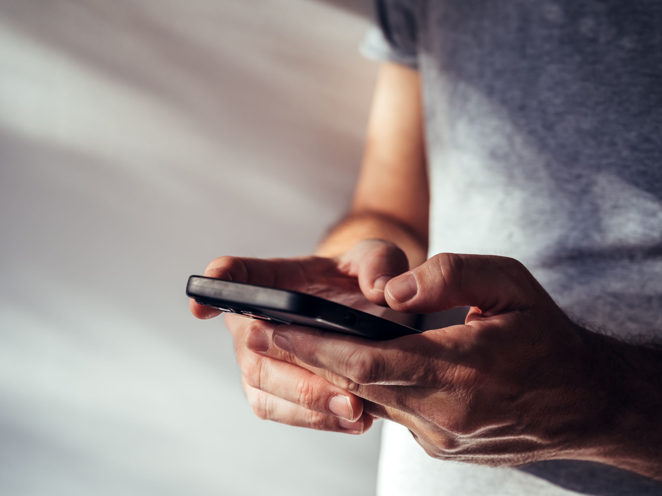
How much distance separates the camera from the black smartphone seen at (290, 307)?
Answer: 0.227 meters
